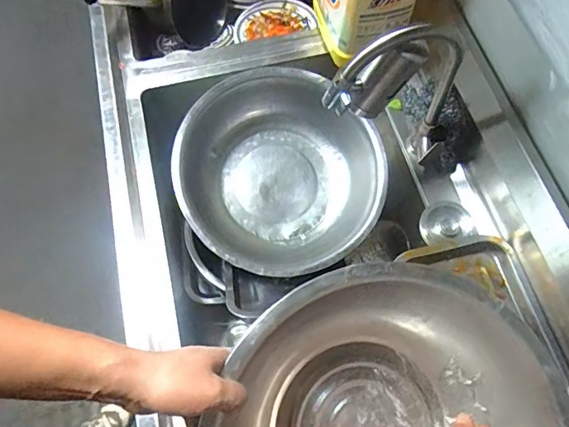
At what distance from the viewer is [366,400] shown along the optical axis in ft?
1.848

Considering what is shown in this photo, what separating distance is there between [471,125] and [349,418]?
1.536 ft

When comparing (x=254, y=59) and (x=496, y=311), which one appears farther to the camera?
(x=254, y=59)

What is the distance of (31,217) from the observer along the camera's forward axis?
2.031 metres

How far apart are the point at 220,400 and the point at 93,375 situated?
10.6cm

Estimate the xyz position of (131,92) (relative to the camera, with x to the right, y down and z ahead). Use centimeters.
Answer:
(-26.8, -21.3, 81.9)

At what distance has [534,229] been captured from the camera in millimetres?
644

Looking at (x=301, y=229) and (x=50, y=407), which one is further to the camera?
(x=50, y=407)

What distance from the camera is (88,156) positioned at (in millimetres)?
1949

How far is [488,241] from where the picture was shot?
2.265 feet

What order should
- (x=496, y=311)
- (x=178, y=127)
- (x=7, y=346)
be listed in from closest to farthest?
1. (x=7, y=346)
2. (x=496, y=311)
3. (x=178, y=127)

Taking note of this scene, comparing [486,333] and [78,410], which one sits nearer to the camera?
[486,333]

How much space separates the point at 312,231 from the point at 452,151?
27.1 centimetres

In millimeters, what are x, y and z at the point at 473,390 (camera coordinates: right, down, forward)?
(226, 211, 558)

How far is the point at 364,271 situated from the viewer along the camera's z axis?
0.470 meters

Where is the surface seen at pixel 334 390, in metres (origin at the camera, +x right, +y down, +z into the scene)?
(0.060, 0.213, 0.562)

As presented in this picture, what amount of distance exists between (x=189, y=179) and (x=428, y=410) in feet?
1.588

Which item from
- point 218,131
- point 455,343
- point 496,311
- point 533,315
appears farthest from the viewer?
point 218,131

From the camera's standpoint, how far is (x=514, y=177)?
73.1 cm

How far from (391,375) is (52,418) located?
1130 millimetres

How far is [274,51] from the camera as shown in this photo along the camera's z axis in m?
0.863

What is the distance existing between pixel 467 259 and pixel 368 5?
0.404 meters

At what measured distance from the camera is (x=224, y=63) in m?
0.850
